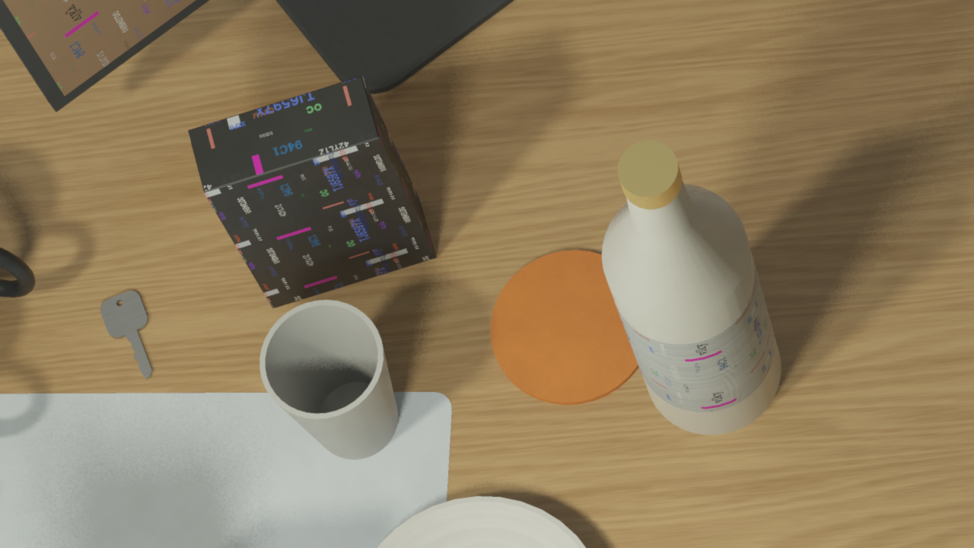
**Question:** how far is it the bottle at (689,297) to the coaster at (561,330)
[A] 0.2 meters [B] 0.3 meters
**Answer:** A

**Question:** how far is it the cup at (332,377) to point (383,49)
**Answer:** 0.2 meters

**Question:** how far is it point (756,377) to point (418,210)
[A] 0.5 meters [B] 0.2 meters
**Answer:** B

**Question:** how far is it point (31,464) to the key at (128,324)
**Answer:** 0.1 meters

